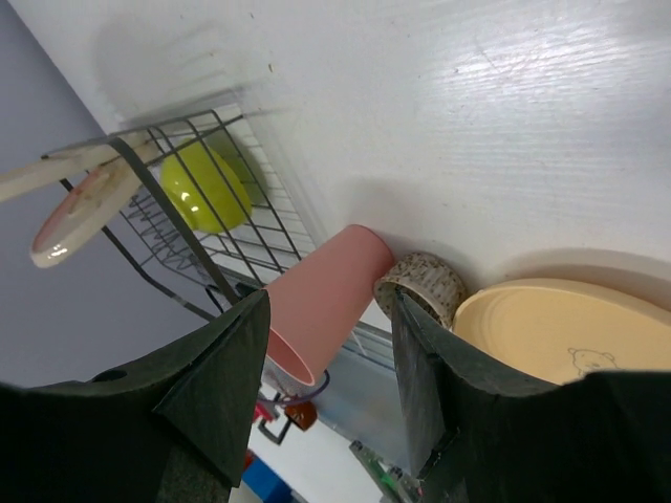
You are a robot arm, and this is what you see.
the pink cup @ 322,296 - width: 7 cm.
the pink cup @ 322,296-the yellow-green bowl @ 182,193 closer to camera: The pink cup.
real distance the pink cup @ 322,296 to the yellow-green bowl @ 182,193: 19 cm.
